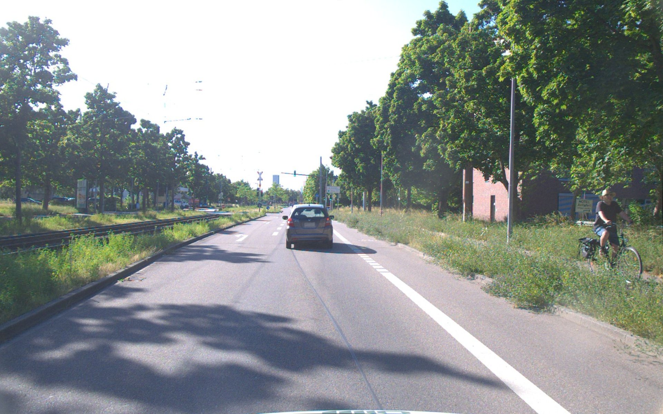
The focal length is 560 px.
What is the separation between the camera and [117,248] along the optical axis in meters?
14.2

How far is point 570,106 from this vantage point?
46.0ft

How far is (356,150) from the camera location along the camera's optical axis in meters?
58.2

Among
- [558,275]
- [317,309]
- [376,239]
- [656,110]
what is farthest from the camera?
[376,239]

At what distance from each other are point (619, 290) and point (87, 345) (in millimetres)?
6066

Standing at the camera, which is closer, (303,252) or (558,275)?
(558,275)

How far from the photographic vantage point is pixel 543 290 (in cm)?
860

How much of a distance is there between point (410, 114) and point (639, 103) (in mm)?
22667

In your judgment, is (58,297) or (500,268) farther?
(500,268)

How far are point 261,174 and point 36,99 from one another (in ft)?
158

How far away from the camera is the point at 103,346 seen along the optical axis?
6.11 meters

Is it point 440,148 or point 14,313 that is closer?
point 14,313

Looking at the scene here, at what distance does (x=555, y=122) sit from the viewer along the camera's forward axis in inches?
536

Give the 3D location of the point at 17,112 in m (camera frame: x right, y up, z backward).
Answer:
(-15.95, 4.31, -27.87)

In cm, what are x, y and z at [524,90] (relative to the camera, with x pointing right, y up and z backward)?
(491, 284, -1465)

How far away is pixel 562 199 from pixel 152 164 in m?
42.6

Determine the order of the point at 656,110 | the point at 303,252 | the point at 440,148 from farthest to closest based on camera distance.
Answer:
the point at 440,148 → the point at 303,252 → the point at 656,110

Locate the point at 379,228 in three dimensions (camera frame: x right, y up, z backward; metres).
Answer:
(1.89, -1.05, -24.81)

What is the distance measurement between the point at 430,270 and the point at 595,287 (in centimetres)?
573

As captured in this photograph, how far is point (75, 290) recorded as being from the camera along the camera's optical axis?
905 cm

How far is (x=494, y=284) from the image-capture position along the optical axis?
381 inches

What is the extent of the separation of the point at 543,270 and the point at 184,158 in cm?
5899

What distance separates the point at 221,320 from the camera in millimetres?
7370
